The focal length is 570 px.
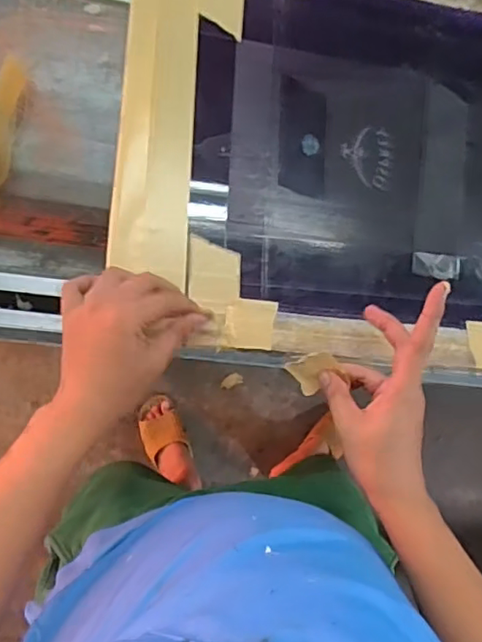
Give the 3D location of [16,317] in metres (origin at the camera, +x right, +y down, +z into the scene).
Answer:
(-0.217, 0.001, 0.574)

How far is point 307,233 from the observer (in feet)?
1.814

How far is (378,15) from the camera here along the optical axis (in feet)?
1.982

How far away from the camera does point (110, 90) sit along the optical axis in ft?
1.983

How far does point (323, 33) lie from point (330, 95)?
5.9 cm

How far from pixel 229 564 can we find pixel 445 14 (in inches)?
22.58

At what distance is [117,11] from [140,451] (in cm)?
93.3

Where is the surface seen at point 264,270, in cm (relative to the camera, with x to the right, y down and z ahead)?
(2.2, -4.4, 54.2)

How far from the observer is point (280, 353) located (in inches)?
21.08

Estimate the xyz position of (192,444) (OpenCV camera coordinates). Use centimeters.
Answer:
(-11.1, 29.1, 130.4)

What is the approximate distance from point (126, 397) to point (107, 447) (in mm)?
930

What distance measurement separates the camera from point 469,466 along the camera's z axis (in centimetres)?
152.3

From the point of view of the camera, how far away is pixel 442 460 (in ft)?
5.049

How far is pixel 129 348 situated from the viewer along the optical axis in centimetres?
44.2

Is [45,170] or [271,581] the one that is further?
[45,170]

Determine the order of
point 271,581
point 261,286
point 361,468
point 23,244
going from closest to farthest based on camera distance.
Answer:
point 271,581 < point 361,468 < point 261,286 < point 23,244

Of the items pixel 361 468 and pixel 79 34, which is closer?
pixel 361 468

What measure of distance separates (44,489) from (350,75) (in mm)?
474

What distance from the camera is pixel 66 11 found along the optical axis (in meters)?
0.608

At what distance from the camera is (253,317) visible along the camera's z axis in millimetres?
534

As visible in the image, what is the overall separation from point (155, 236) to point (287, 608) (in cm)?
34.7

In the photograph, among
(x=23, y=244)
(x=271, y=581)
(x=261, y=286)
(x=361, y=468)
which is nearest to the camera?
(x=271, y=581)

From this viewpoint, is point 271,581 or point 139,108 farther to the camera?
point 139,108
